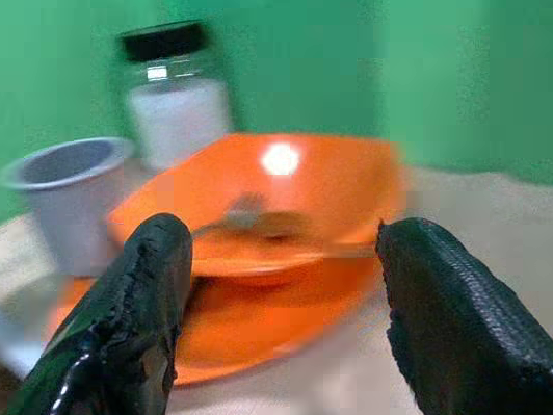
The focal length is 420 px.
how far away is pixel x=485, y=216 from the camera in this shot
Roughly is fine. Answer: about 13 in
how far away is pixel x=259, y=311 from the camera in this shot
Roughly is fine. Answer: about 10 in
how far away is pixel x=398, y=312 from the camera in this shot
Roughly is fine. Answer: about 4 in
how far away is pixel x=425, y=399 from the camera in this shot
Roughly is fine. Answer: about 3 in
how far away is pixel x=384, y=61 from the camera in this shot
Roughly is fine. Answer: about 15 in
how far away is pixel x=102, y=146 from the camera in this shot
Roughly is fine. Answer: about 13 in
